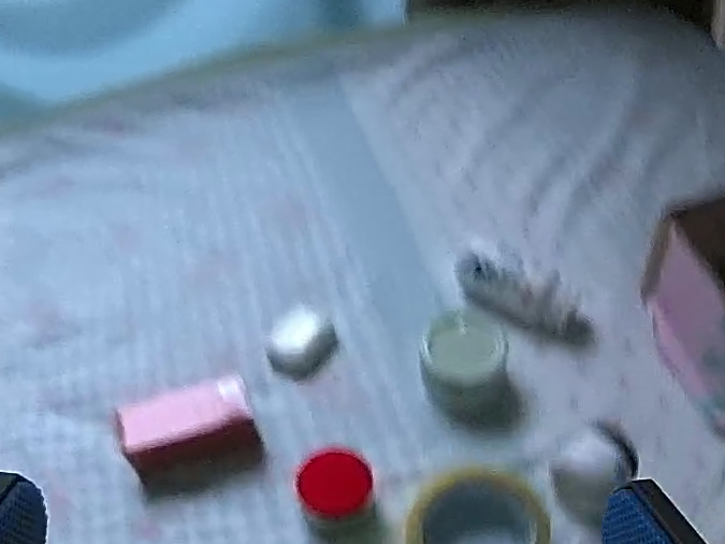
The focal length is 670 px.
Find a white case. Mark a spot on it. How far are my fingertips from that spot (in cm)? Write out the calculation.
Where the fingertips would meet: at (328, 470), depth ≈ 13.1 cm
White case: at (301, 342), depth ≈ 54.2 cm
Ahead = object depth − fingertip depth = 54.2 − 13.1 = 41.1 cm
Right of the fingertips ≈ -2.3 cm
Down from the fingertips ≈ 0.2 cm
Total distance = √(ahead² + right² + down²) = √(41.1² + (-2.3)² + 0.2²) = 41.2 cm
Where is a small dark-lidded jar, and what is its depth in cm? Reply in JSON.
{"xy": [588, 470], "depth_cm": 41.5}
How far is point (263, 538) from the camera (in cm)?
44.6
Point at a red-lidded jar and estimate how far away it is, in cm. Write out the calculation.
Pixel: (333, 484)
Opposite edges: (297, 493), (373, 489)
Size in the image = √((373 − 297)² + (493 − 489)²) = 76 px
Physical size ≈ 5.1 cm
Depth = focal length × physical size / size in the image = 670 × 5.1 / 76 = 45.0 cm
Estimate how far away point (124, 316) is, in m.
0.59
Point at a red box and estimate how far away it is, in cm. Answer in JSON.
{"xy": [187, 429], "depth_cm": 47.1}
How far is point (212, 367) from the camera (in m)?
0.55
